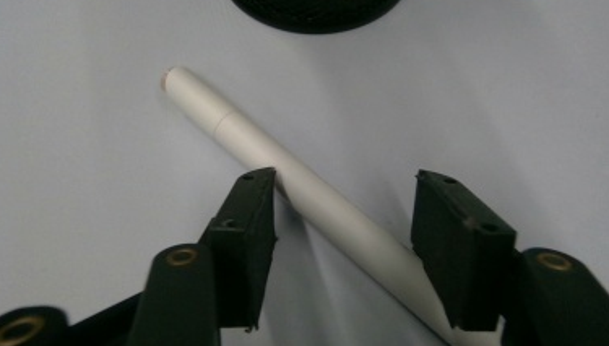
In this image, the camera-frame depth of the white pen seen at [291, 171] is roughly 105 mm.
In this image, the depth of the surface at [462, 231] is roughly 67 mm.
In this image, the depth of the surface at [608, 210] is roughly 110 mm.
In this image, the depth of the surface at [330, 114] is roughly 123 mm.
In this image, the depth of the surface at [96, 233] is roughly 110 mm.
